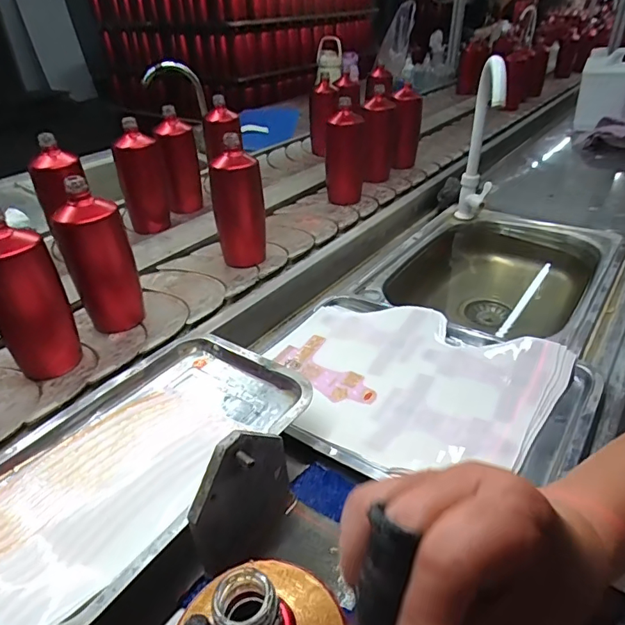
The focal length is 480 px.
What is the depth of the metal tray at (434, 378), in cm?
58.7
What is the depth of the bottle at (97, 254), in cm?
65.1
